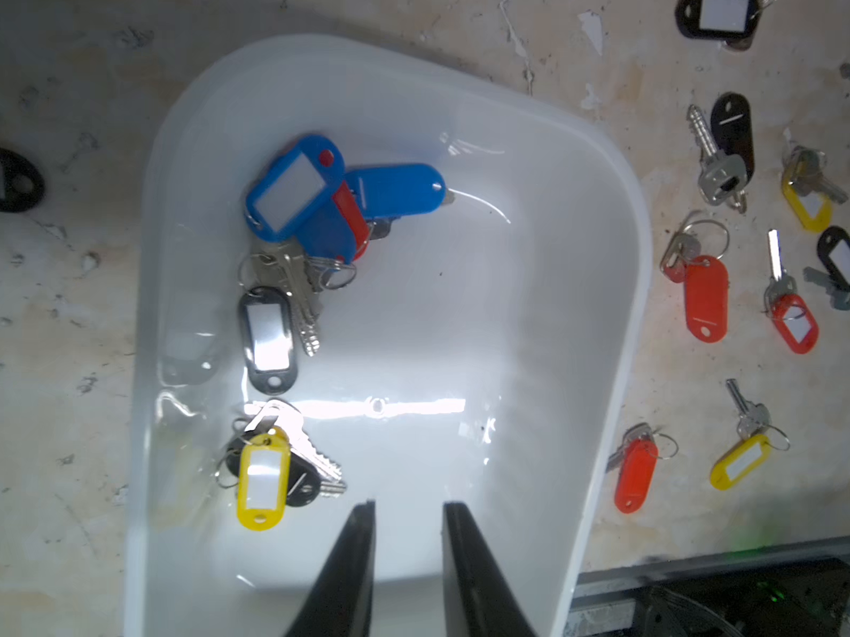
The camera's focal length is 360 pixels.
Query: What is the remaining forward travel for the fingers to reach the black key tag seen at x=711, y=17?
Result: 17.1 centimeters along the approach axis.
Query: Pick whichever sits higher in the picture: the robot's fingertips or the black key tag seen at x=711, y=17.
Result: The black key tag seen at x=711, y=17 is higher in the picture.
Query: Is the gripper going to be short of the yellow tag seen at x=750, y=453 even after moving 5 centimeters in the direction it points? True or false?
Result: True.
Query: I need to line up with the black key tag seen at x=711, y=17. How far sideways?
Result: Just about 15.3 centimeters right.
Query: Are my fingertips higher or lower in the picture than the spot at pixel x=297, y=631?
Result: In the picture, the fingertips appear higher than the spot at pixel x=297, y=631.
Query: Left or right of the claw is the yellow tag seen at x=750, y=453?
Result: Right for the yellow tag seen at x=750, y=453.
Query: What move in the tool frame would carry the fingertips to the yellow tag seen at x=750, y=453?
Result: The gripper should go 23.0 centimeters right, 10.3 centimeters down and 11.9 centimeters forward.
